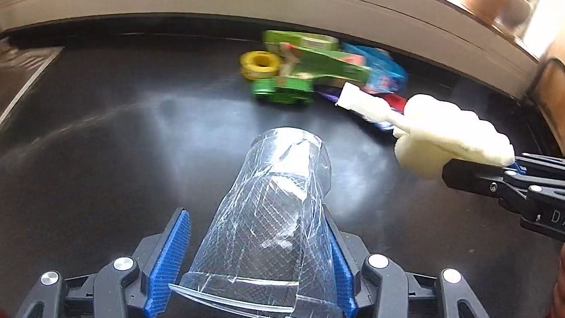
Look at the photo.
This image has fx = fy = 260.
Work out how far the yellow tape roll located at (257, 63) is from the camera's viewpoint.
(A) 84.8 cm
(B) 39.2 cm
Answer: (B)
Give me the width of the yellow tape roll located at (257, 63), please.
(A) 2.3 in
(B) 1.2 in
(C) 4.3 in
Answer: (A)
